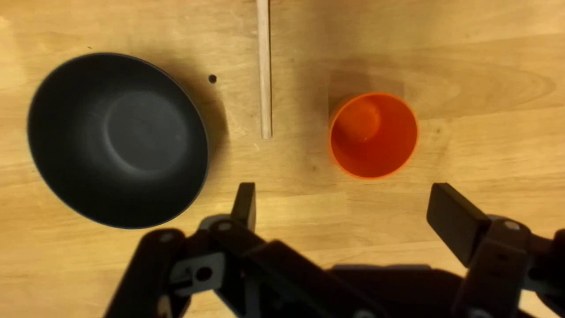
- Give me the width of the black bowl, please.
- 16.6 centimetres
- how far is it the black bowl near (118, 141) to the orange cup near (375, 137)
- 28.5 centimetres
